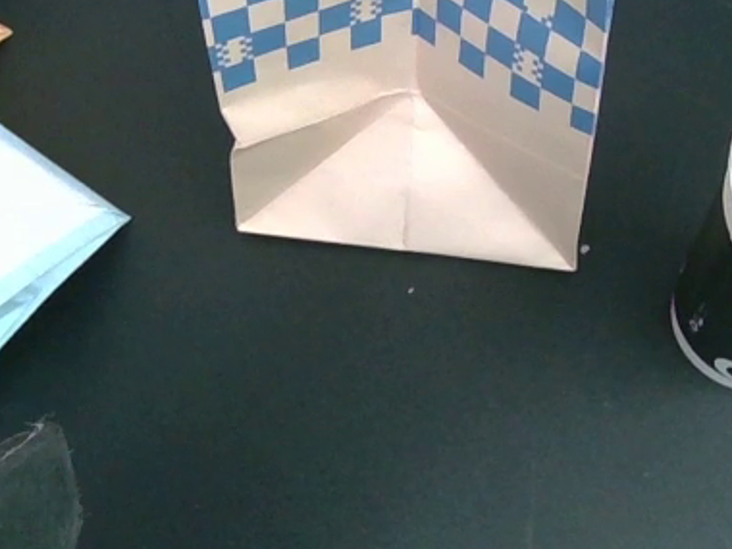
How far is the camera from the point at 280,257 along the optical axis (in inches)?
13.37

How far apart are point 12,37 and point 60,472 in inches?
14.66

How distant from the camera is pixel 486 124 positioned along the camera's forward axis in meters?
0.28

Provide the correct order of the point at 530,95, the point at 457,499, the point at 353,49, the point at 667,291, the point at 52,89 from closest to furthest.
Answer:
the point at 530,95
the point at 353,49
the point at 457,499
the point at 667,291
the point at 52,89

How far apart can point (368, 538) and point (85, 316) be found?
0.498 feet

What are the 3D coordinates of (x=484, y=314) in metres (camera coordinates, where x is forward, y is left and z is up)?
(0.322, -0.051, -0.017)

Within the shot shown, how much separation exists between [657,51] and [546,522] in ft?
0.80

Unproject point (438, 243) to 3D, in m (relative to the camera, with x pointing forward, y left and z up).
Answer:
(0.330, -0.032, 0.014)

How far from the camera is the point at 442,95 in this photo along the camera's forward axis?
11.11 inches

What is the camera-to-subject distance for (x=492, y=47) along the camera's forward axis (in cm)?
24.2

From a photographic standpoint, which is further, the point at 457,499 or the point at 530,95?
the point at 457,499

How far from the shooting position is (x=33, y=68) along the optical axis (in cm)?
39.4

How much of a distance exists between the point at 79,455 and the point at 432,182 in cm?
17.7

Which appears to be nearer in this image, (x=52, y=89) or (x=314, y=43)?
(x=314, y=43)

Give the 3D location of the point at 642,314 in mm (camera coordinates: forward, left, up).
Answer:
(317, -118, -17)

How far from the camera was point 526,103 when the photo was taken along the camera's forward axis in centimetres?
24.8

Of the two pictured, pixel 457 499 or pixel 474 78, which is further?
pixel 457 499

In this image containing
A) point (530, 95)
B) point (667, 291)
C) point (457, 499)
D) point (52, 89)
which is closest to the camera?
point (530, 95)

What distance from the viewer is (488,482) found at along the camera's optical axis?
0.962ft

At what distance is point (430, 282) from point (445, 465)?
0.08 m

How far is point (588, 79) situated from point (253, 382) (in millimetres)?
180

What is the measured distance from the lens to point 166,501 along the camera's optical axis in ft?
0.98

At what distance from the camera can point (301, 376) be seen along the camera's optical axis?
1.037 feet
